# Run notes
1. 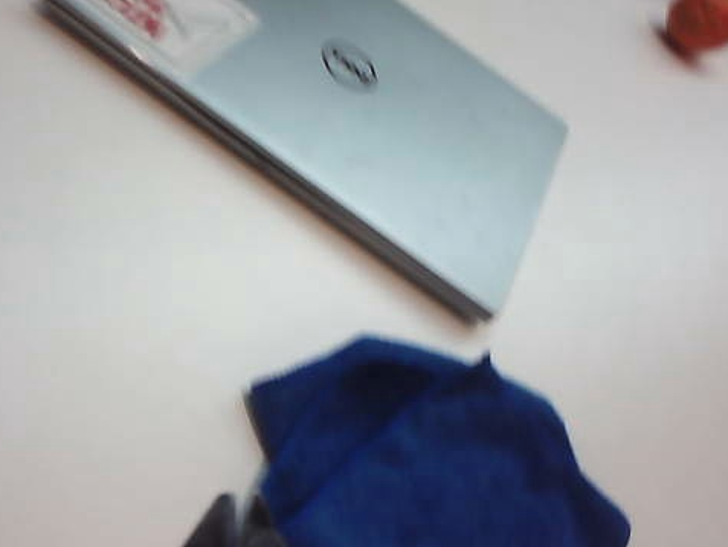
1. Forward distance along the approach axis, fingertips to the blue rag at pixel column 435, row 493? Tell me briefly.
Close to 15.7 centimeters.
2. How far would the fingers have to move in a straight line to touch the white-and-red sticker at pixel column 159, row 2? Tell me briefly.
38.1 centimeters in a straight line.
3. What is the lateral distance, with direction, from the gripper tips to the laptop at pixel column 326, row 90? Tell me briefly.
My estimate is 1.7 centimeters right.
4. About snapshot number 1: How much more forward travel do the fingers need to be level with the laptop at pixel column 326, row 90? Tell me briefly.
36.6 centimeters along the approach axis.
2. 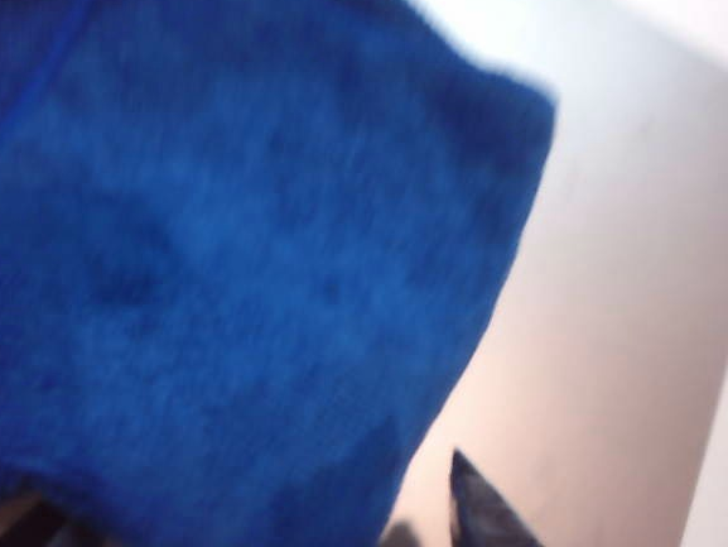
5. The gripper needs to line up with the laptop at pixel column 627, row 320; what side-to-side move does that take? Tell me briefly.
9.7 centimeters right or so.
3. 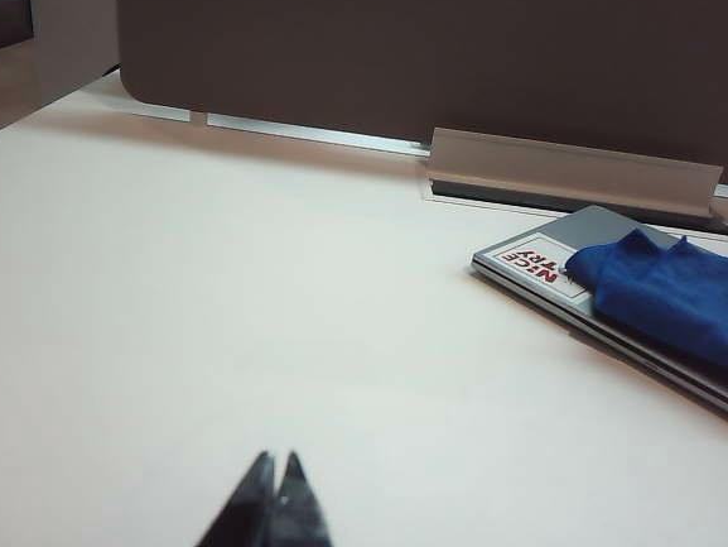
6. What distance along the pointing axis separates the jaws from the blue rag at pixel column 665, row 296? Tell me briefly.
About 28.0 centimeters, forward only.
